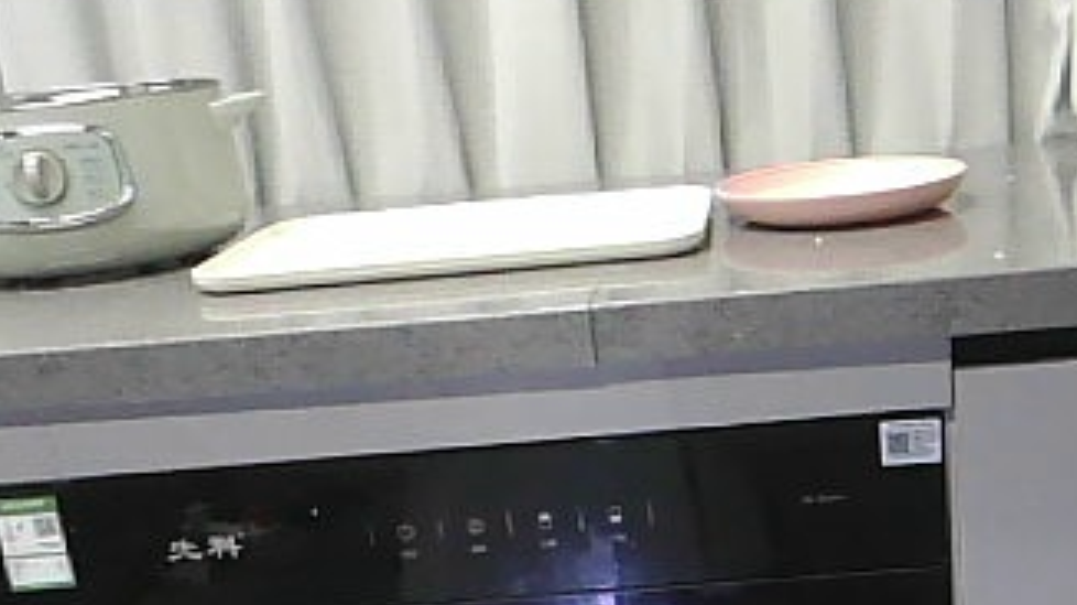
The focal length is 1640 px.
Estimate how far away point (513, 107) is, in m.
1.62
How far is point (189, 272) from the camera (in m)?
1.28
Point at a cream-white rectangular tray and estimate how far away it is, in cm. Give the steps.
Location: (616, 223)
Edge pixels: (211, 258), (708, 216)
Apparent span = sqrt((708 - 211)^2 + (258 - 216)^2) = 499 px
Real span ≈ 38.0 cm
Distance from the camera = focal length * real span / apparent span = 1640 * 38.0 / 499 = 124.9 cm
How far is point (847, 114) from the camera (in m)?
1.63
